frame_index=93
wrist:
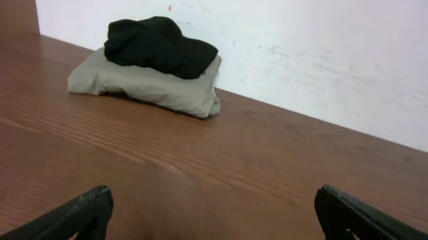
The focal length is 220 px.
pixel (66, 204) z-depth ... 0.072 metres
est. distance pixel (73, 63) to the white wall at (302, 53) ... 0.567 metres
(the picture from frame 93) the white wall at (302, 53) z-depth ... 0.553 metres
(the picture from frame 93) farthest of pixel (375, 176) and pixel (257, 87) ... pixel (257, 87)
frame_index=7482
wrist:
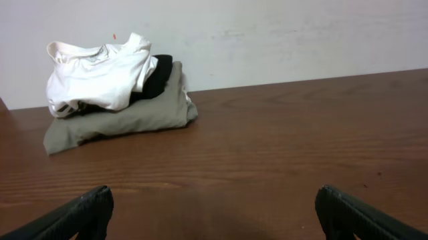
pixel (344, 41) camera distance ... 0.581 metres
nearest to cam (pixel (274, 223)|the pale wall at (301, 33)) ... pixel (274, 223)
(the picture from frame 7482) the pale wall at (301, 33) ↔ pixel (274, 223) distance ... 0.489 metres
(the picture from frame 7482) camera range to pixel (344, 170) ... 0.321 metres
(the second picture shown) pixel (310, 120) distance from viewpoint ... 0.447 metres
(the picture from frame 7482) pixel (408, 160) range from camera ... 0.330 metres
